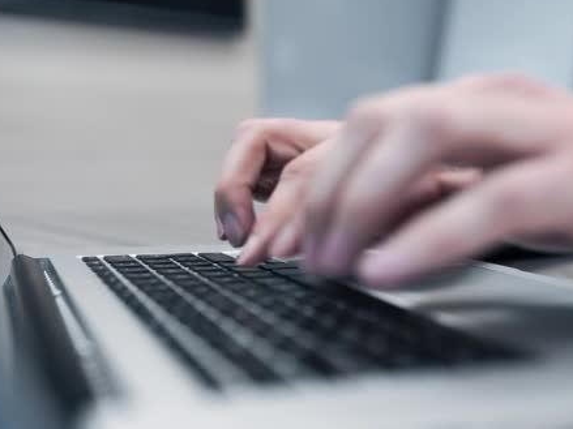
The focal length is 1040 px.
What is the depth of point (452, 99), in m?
0.352
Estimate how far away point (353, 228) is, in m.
0.376
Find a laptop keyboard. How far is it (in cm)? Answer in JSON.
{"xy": [278, 320], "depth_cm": 37.1}
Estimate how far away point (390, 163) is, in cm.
35.7
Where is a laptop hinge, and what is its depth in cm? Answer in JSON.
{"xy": [47, 338], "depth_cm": 35.3}
